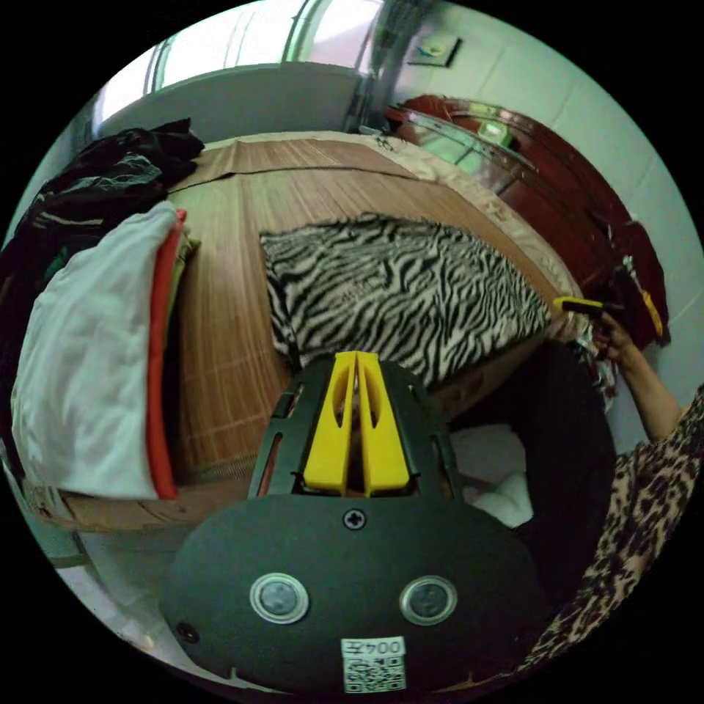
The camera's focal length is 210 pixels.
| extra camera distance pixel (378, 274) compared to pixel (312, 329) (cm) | 7.5 |
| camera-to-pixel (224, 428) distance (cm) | 19.9 |
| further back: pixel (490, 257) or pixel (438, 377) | pixel (490, 257) |
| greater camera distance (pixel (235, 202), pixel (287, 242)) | pixel (235, 202) |
